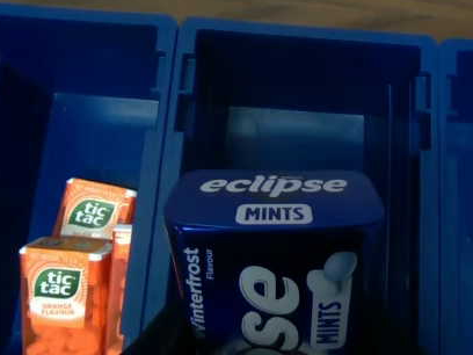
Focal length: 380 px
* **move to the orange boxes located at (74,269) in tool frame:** Left by 9.6 cm, down by 4.6 cm, forward by 5.2 cm
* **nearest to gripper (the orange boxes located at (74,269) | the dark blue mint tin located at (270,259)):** The dark blue mint tin
